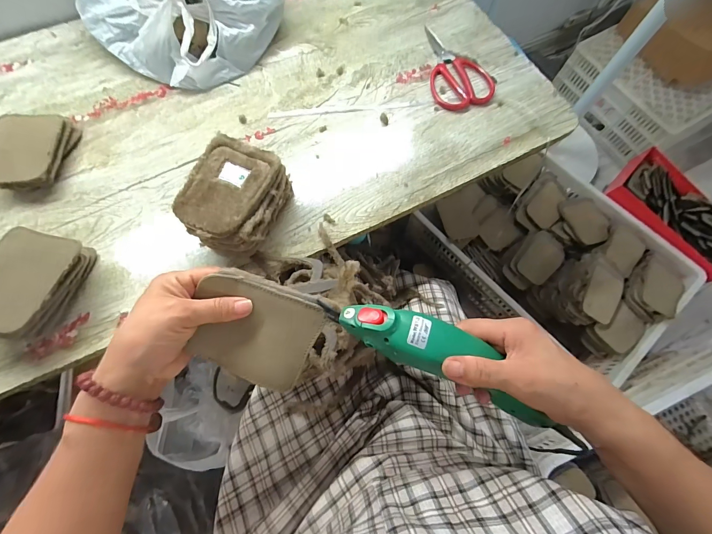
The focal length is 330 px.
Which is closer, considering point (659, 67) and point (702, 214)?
point (702, 214)

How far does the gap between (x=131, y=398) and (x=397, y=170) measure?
407 millimetres

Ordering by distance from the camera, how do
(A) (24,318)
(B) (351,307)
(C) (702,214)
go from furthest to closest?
(C) (702,214) → (A) (24,318) → (B) (351,307)

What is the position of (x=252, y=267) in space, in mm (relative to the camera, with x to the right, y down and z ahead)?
(-135, 1, 425)

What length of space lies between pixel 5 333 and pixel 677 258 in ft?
4.022

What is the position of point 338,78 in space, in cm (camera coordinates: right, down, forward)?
(-2.9, -31.7, 54.6)

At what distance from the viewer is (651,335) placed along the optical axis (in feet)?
2.411

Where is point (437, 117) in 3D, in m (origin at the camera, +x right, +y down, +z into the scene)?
(0.128, -0.236, 0.515)

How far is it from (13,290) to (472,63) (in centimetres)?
70.2

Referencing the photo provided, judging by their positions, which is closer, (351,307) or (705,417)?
(351,307)

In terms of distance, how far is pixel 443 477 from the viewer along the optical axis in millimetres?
278

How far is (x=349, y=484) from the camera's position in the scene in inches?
13.09

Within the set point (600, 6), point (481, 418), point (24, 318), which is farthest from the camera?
point (600, 6)

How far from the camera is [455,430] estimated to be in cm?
40.8

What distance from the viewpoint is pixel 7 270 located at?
0.358 metres

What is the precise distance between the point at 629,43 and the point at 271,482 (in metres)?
1.151

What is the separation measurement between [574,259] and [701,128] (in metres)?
0.902

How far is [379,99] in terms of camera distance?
53.2 centimetres

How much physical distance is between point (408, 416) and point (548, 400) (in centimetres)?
19.9

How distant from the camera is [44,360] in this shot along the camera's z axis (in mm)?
382

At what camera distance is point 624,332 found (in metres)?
0.752

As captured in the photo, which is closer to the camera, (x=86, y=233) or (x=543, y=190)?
(x=86, y=233)

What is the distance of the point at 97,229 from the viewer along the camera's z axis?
44.4 cm
